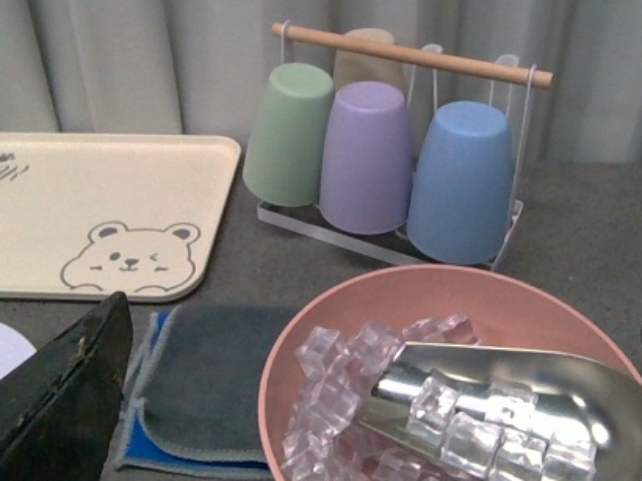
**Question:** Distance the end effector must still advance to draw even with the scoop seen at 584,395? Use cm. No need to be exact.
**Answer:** Roughly 14 centimeters.

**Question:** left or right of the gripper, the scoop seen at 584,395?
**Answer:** Right!

